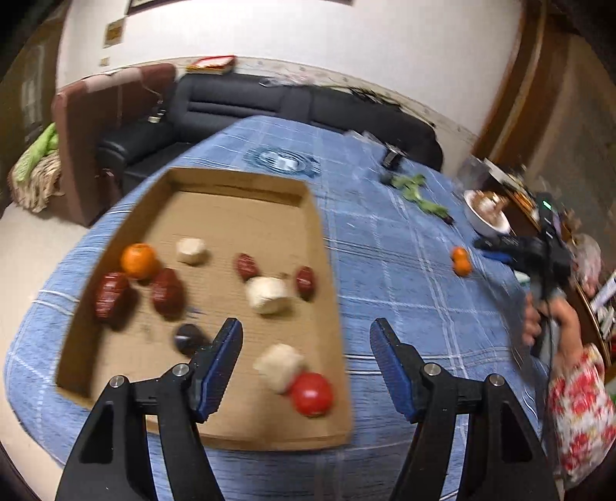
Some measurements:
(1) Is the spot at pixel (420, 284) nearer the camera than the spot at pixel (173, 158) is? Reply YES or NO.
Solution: YES
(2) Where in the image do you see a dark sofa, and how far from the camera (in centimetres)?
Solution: (239, 103), 116 centimeters
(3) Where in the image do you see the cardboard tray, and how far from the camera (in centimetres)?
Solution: (323, 239), 24 centimeters
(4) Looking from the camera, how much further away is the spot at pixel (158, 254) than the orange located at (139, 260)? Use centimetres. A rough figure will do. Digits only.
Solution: 4
